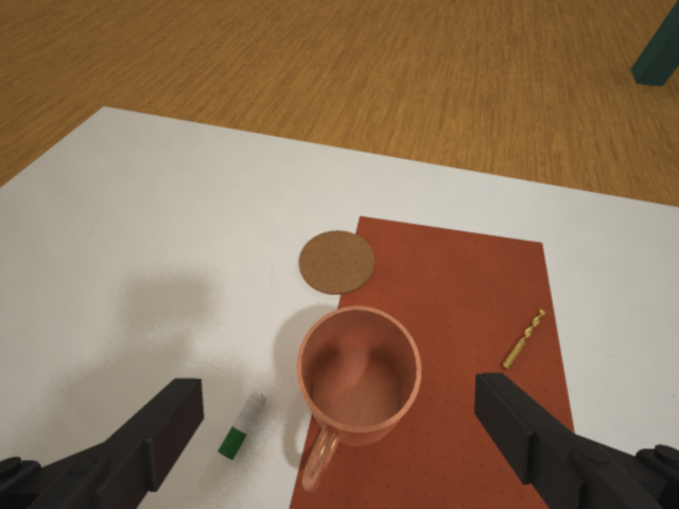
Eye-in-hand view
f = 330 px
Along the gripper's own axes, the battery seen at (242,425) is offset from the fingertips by 7.8 cm left, 11.3 cm down and 14.7 cm forward.
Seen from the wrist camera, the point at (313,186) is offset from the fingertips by 3.2 cm left.
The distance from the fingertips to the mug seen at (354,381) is 19.9 cm.
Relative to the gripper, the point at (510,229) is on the right.
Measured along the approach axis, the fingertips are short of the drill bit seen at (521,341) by 19.4 cm.
